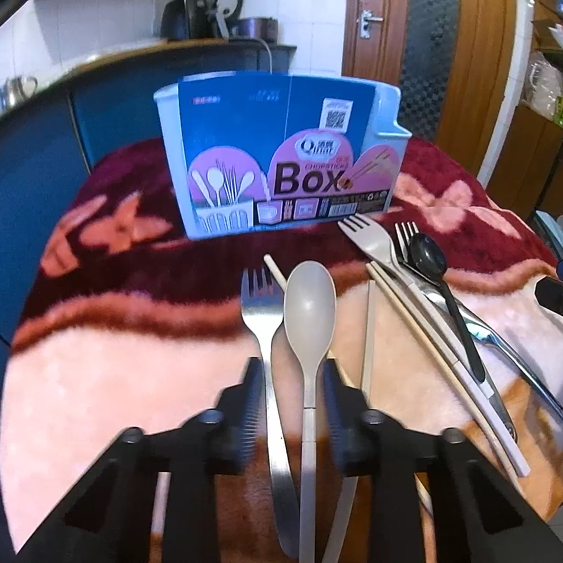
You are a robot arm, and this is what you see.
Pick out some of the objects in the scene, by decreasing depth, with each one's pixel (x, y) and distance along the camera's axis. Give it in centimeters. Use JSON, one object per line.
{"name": "black plastic spoon", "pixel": [427, 256], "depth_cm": 17.8}
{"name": "silver metal fork", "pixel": [262, 305], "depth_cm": 15.2}
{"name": "blue chopsticks box", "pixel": [246, 151], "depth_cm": 14.8}
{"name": "beige plastic spoon", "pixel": [310, 299], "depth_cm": 14.2}
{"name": "wooden chopstick", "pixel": [462, 384], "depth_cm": 12.4}

